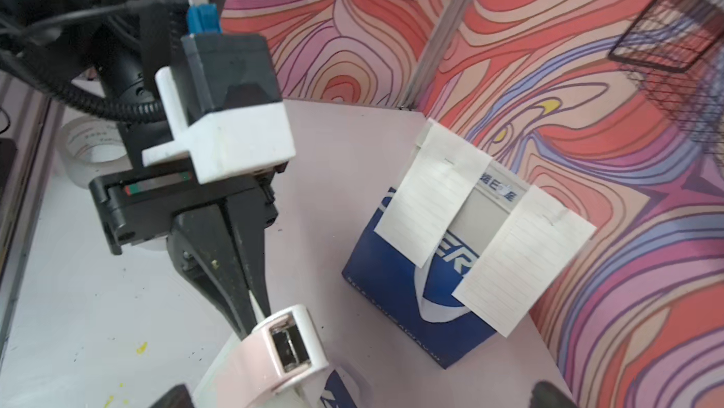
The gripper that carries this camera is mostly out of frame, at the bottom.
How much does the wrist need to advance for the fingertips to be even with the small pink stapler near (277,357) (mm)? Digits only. 35
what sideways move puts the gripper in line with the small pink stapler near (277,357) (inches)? left 1.4
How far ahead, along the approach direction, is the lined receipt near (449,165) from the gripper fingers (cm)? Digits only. 30.0
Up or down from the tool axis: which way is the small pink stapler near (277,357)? down
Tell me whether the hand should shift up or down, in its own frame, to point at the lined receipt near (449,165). down
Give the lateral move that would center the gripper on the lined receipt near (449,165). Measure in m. right 0.089
